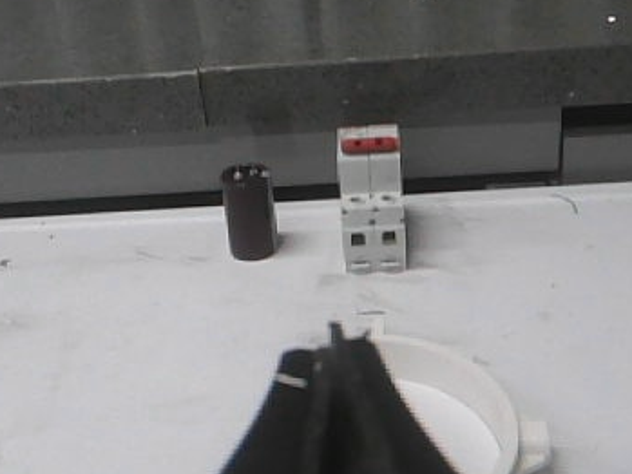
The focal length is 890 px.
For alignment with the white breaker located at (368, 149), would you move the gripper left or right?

Right.

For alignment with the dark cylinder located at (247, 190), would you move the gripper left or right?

Left.

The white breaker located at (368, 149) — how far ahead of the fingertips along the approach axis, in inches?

14.5 inches.

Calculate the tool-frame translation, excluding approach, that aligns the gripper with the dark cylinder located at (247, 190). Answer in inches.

Left by 1.8 inches, down by 4.7 inches.

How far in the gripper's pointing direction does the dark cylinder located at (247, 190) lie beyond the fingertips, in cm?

37.5 centimetres.

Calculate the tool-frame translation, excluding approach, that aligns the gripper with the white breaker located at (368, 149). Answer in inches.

Right by 0.9 inches, down by 3.6 inches.

